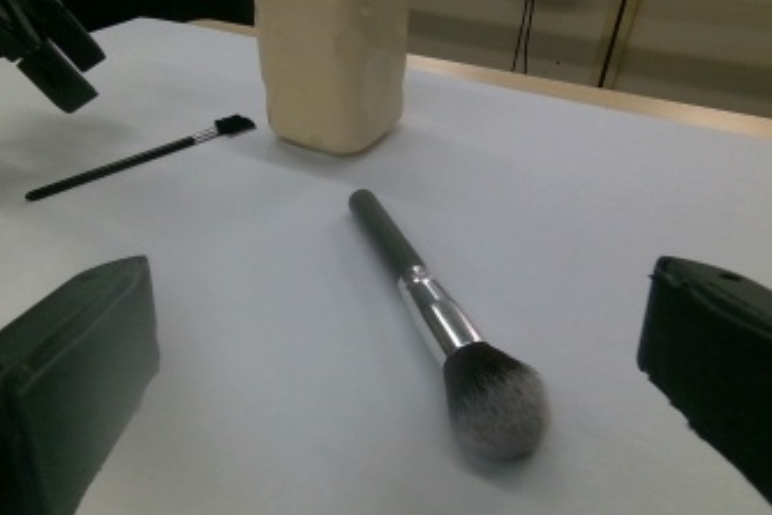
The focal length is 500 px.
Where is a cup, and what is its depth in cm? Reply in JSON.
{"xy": [331, 5], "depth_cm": 28.0}
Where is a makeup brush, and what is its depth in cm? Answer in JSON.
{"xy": [495, 391], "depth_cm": 16.2}
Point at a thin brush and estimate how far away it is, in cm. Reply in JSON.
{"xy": [229, 125], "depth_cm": 38.3}
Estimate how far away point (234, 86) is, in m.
0.457
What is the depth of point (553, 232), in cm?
27.2
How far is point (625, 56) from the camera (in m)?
1.345
